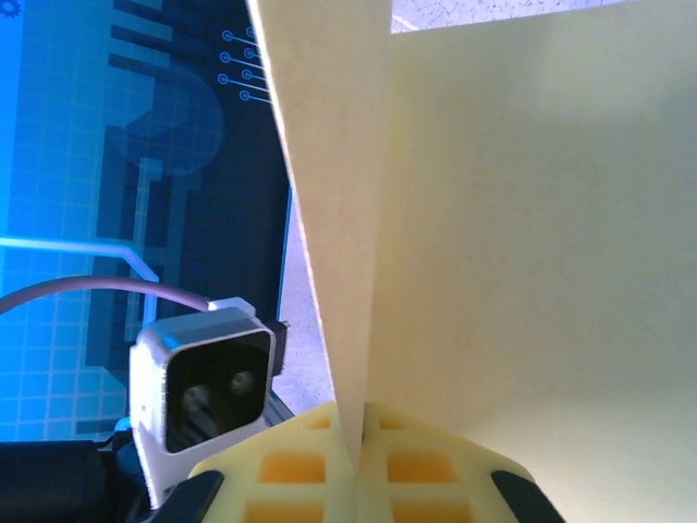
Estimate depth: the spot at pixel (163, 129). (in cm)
68.5 centimeters
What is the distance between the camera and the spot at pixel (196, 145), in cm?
70.8 centimeters
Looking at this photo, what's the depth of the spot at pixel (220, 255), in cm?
73.4 centimeters
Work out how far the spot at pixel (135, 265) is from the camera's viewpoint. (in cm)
68.2 centimeters
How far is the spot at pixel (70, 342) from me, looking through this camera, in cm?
63.4 centimeters
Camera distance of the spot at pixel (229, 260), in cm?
74.1 centimeters
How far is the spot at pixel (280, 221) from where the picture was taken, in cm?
77.6 centimeters
